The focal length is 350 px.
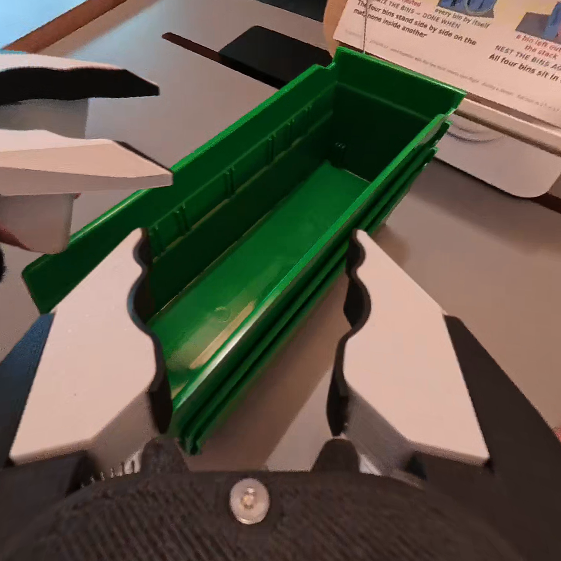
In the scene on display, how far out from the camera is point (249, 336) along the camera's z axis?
0.537 ft

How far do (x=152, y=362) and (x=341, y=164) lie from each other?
1.030 ft

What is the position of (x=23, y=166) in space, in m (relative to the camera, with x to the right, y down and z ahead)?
(-0.090, -0.040, 0.111)

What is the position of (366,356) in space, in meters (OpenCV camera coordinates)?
(0.018, 0.016, 0.080)

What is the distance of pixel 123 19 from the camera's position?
0.58m

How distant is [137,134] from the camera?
447 mm

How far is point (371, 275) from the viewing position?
0.10 m

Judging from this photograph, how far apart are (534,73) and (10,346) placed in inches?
20.39

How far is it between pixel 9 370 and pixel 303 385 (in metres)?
0.26

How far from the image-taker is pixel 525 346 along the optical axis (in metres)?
0.33

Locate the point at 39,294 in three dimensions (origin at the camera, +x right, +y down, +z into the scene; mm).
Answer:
(-126, 7, 170)

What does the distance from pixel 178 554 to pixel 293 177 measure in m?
0.30

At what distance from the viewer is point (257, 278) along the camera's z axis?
278 mm

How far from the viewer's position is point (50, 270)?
16.9 centimetres

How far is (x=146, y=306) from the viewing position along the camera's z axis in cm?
10.5

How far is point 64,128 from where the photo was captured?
18.4cm
